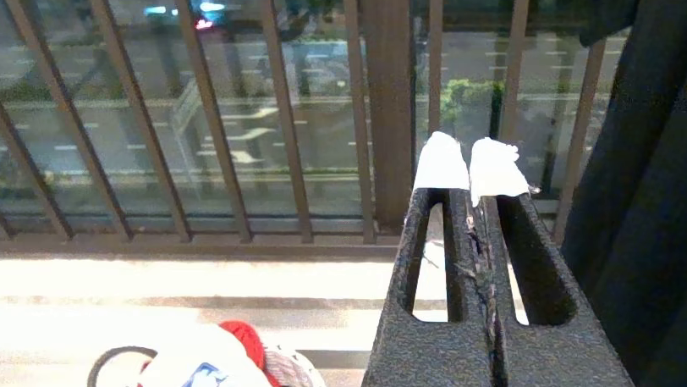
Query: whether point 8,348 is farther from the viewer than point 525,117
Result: Yes.
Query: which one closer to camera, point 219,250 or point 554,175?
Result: point 554,175
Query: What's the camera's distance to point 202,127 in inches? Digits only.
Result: 43.3
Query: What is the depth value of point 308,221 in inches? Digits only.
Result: 47.6
